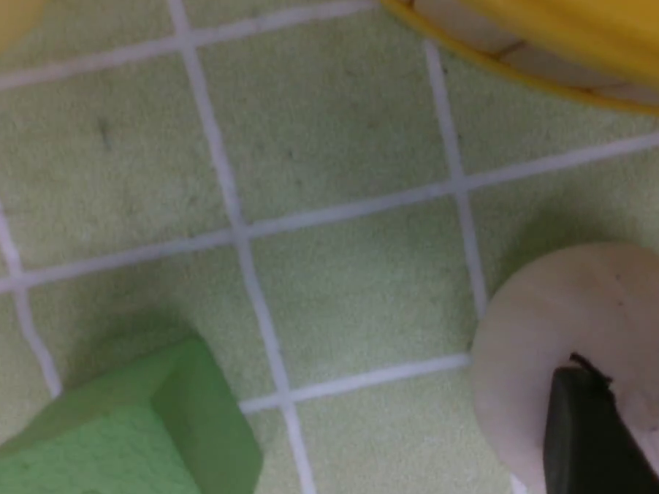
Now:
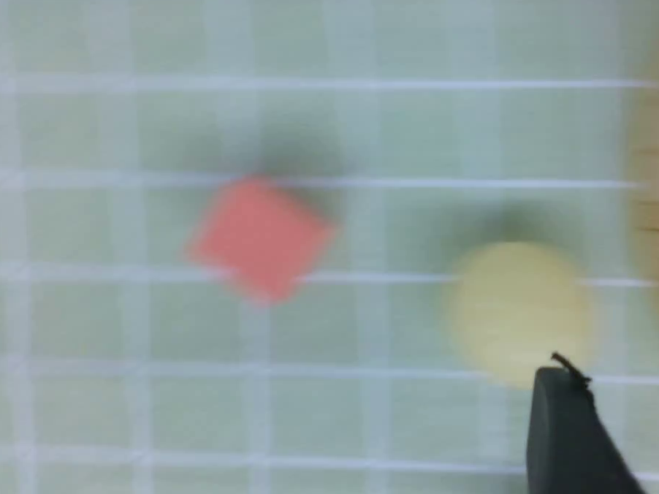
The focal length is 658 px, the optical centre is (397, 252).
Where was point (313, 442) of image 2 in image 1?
out of view
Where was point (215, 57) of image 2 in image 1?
out of view
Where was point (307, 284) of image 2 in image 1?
out of view
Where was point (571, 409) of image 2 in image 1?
on the gripper
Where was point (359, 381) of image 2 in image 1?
out of view
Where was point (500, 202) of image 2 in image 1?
out of view
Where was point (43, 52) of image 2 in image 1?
out of view
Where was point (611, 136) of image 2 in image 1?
out of view
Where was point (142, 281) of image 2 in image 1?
out of view
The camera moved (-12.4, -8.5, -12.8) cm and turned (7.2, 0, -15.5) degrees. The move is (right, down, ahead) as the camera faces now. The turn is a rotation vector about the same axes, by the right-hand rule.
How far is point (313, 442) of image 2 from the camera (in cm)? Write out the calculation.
Match in image 1: out of view, so can't triangulate
Depth: about 26.6 cm
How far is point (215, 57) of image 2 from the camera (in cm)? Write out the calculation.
Match in image 1: out of view, so can't triangulate
Depth: about 25.7 cm
